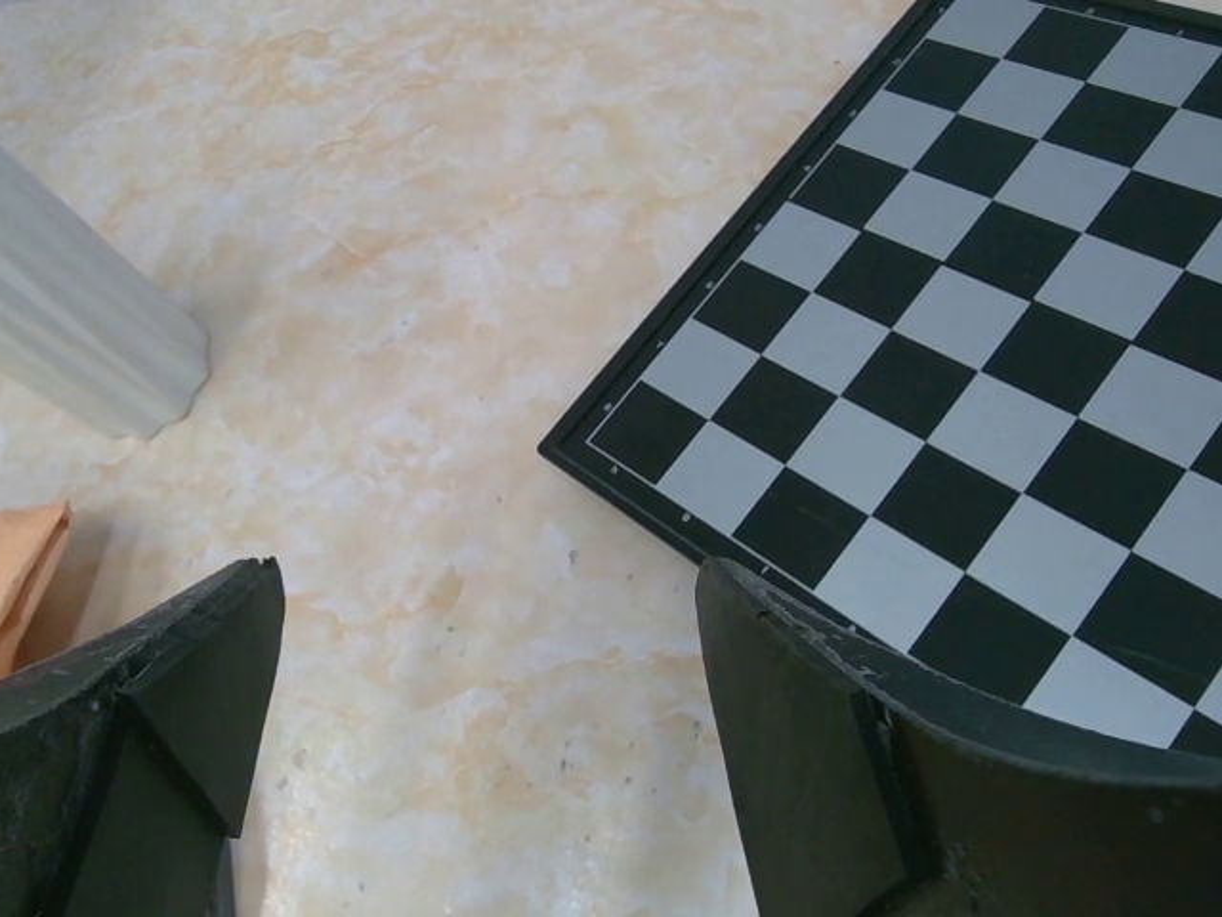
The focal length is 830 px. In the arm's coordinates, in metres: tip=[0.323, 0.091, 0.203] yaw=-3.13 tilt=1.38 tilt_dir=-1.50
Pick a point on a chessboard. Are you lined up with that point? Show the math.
Chessboard: pixel (951, 405)
Where the gripper would land if lowered vertically: (639, 753)
Error right in the picture ≈ 0.130 m
Error up in the picture ≈ 0.112 m
Picture right, in the arm's axes = (cos(yaw), sin(yaw)) = (cos(-3.13), sin(-3.13)) = (-1.000, -0.012)
Picture up, in the arm's axes = (-sin(yaw), cos(yaw)) = (0.012, -1.000)
Move = error right * picture right + error up * picture up = 0.130 * (-1.000, -0.012) + 0.112 * (0.012, -1.000) = (-0.129, -0.114) m
New position = tip + move = (0.323, 0.091) + (-0.129, -0.114) = (0.194, -0.023) m
Distance to move = sqrt((-0.129)^2 + (-0.114)^2) = 0.172 m
Lined up (within 0.02 m)? 0.172 >= 0.02, so no
